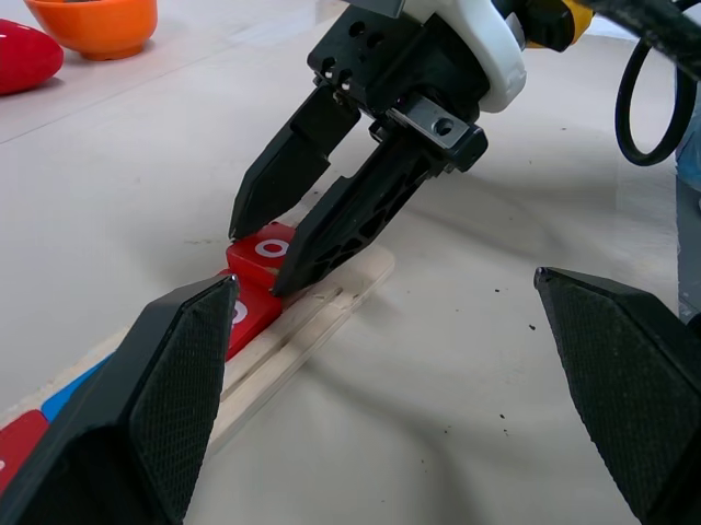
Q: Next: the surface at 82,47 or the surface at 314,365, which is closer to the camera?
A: the surface at 314,365
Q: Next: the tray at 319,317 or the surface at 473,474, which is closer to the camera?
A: the surface at 473,474
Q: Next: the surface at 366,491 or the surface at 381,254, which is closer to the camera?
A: the surface at 366,491
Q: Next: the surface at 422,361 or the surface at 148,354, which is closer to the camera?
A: the surface at 148,354
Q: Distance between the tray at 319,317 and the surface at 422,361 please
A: 43 millimetres
